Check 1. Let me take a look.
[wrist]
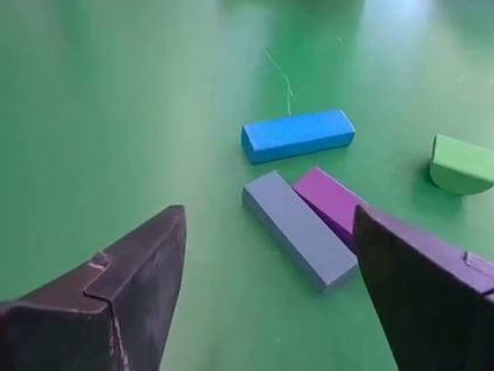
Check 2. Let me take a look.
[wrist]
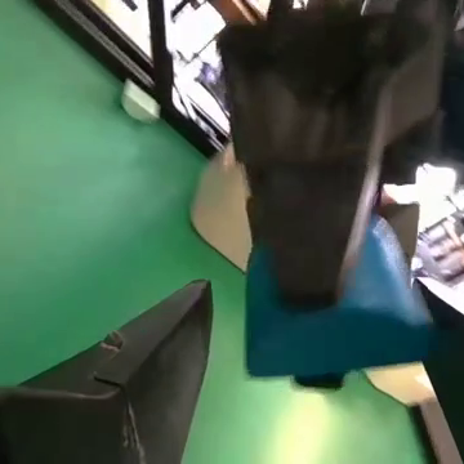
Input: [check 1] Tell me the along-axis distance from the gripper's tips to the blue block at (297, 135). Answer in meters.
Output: 0.147 meters forward.
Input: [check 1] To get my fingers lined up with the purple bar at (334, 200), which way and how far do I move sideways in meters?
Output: Estimate: 0.041 meters right.
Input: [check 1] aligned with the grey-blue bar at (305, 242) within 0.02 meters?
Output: no
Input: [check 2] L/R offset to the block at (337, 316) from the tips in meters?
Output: Looks like 0.001 meters right.
